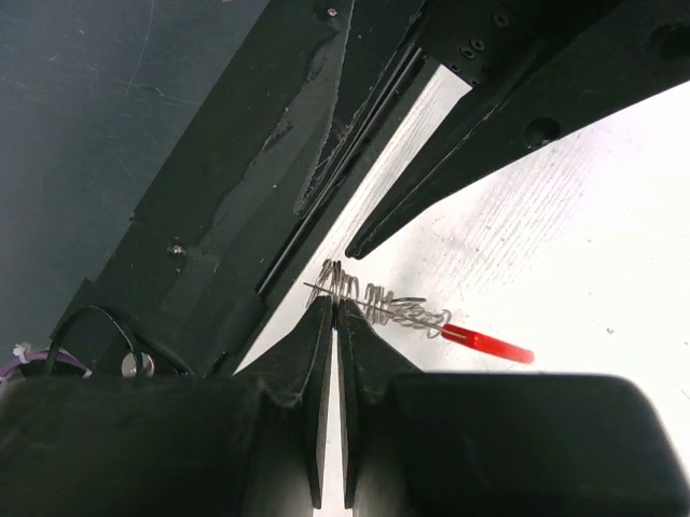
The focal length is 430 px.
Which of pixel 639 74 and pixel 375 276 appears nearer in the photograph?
pixel 639 74

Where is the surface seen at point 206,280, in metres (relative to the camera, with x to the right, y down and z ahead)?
(-0.116, 0.020, 0.363)

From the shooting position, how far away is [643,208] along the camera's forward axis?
31.8 cm

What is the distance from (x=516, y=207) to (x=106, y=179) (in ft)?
1.170

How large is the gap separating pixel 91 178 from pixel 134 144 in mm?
51

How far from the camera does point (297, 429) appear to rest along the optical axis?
53 mm

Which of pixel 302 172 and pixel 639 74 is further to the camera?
pixel 302 172

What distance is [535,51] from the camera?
0.326ft

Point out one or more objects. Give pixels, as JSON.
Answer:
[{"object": "keyring", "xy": [383, 305]}]

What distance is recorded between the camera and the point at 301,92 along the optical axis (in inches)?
14.25

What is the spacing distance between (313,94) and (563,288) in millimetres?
256

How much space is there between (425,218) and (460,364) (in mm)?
118

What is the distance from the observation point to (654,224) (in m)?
0.316

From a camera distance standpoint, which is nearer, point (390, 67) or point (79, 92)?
point (390, 67)

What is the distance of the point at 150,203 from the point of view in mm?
375

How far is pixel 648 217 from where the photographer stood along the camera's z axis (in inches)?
12.50

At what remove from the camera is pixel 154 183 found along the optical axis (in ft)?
1.232

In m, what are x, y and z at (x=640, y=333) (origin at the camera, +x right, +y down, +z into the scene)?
(0.222, 0.057, 0.313)
